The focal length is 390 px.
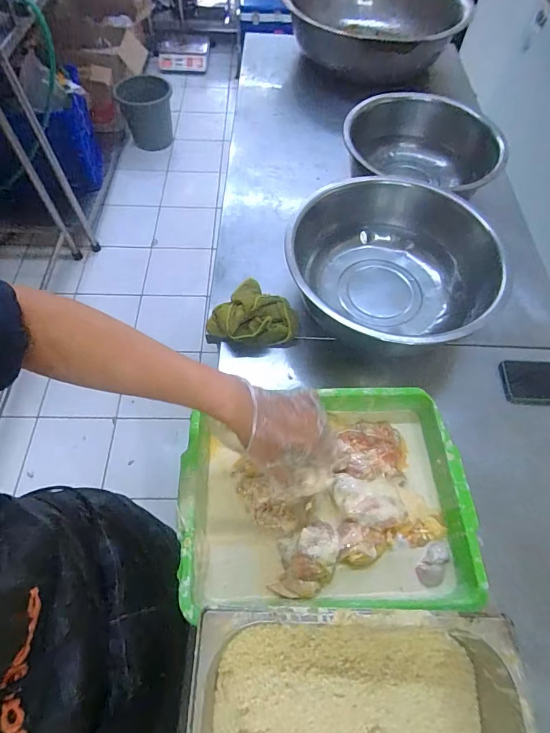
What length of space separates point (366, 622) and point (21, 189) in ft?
6.861

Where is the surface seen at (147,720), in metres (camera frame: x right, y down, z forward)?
(-0.144, 0.402, 0.446)

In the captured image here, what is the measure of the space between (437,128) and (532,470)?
770 millimetres

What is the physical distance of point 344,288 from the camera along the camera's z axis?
30.38 inches

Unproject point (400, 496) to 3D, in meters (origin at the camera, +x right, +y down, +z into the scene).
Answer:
(0.167, 0.173, 0.523)

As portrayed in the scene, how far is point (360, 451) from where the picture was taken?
55.0 cm

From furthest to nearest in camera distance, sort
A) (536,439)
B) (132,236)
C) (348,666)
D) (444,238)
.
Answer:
(132,236)
(444,238)
(536,439)
(348,666)

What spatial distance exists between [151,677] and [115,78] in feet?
9.245

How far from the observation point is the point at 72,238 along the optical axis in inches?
73.60

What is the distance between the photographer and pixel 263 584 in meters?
0.480

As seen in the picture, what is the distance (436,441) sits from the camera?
54.6cm

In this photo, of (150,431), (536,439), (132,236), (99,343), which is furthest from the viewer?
(132,236)

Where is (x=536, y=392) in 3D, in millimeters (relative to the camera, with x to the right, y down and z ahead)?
(454, 45, 683)

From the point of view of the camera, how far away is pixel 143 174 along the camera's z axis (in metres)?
2.230

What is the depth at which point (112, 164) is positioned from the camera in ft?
7.418

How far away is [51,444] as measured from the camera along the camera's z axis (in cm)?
146.9

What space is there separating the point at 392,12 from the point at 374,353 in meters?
1.200

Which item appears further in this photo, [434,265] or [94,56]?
[94,56]

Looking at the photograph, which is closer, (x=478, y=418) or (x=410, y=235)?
(x=478, y=418)

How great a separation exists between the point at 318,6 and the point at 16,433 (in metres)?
1.787

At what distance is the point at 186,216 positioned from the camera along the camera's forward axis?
2060 mm

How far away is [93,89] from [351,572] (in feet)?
8.492
